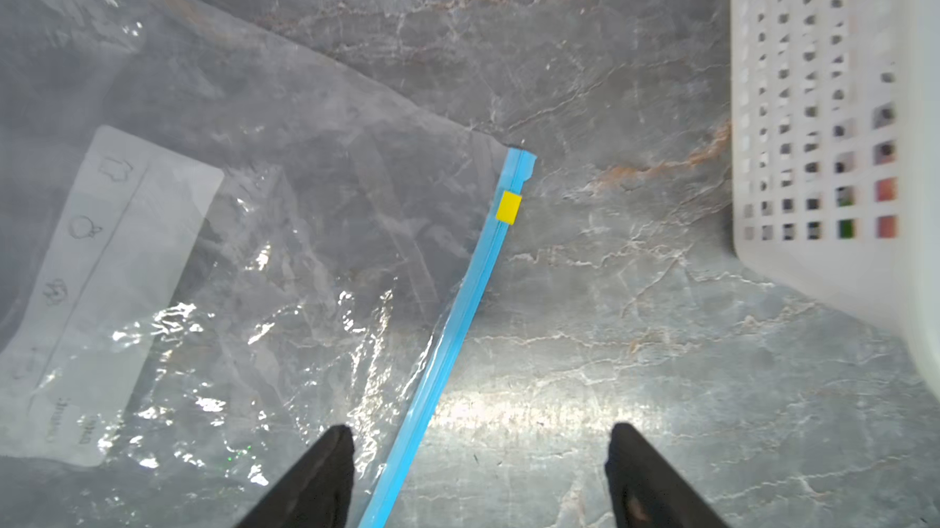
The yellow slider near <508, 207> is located 113 millimeters from the end effector's fingertips.
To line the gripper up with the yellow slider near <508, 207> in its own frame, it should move 18 millimeters right and 20 millimeters up.
